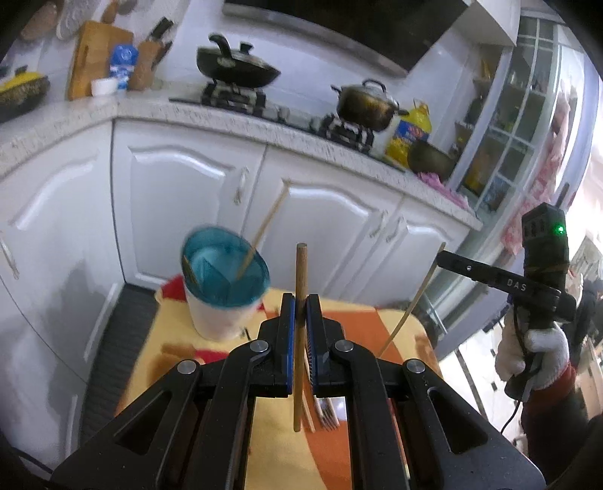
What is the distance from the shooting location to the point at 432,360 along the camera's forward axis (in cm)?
43.1

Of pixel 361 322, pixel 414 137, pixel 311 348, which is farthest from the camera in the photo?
pixel 414 137

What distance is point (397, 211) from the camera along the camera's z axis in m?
0.708

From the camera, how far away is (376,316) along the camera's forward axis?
49.7cm

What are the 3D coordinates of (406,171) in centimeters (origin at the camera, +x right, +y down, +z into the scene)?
(43.0, -30.0, 82.1)

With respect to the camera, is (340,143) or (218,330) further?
(340,143)

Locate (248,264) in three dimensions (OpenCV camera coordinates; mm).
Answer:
(-74, 27, 336)

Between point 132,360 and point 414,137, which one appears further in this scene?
point 414,137

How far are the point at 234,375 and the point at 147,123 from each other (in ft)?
2.082

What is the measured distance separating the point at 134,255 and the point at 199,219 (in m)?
0.323

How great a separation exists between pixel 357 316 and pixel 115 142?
2.538 ft

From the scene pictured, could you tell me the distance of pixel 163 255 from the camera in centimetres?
70.9

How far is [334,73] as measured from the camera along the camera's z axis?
0.866 meters

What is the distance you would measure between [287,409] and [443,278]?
100.2cm

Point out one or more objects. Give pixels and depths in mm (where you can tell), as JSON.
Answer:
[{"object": "thin chopstick", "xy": [424, 284]}, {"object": "brown wooden chopstick", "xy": [300, 320]}, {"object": "yellow-orange mat", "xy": [361, 320], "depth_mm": 471}, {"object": "fork", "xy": [325, 412], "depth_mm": 279}]

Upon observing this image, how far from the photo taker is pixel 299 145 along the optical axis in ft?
1.729

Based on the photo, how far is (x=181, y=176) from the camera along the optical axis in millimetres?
553

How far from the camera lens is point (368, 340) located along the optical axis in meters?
0.431
